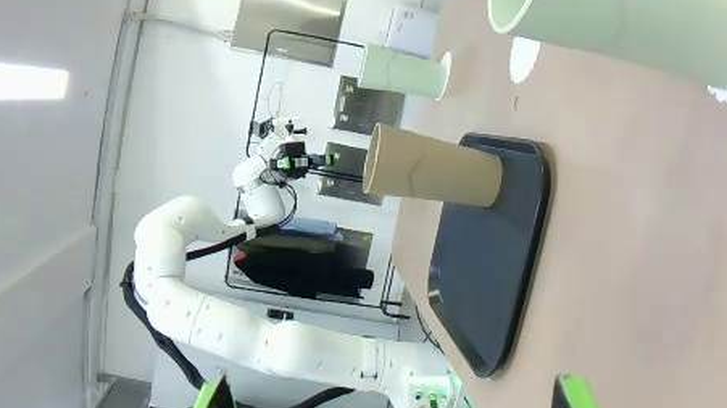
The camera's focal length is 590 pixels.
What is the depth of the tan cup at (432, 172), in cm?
68.8
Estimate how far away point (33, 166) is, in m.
2.872
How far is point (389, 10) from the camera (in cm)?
433.6
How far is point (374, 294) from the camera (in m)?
4.435
